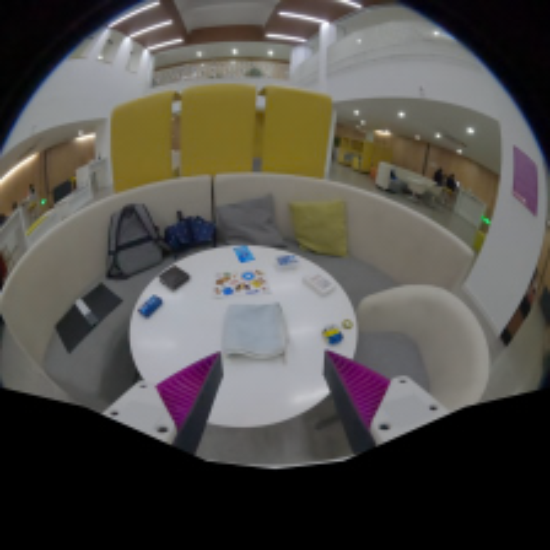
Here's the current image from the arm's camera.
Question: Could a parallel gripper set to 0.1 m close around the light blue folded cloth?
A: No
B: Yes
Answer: A

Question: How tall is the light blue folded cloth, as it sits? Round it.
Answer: 0.02 m

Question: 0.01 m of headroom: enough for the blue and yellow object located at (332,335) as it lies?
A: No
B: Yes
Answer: A

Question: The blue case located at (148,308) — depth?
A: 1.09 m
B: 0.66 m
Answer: B

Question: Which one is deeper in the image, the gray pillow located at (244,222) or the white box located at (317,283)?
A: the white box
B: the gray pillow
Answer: B

